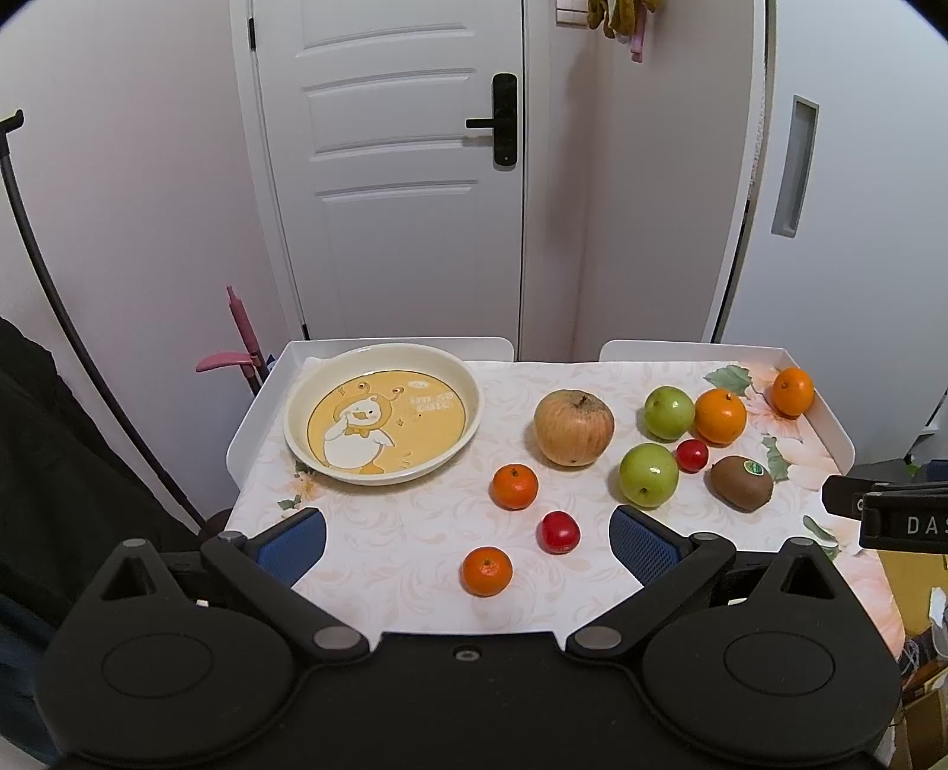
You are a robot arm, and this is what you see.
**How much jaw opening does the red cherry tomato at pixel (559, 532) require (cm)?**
3.4 cm

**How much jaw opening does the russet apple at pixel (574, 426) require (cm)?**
7.2 cm

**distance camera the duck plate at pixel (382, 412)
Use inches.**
17.9 in

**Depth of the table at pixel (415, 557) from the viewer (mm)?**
337 mm

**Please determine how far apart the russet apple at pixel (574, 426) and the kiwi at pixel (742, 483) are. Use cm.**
16.7 cm

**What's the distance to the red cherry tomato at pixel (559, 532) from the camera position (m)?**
0.326 m

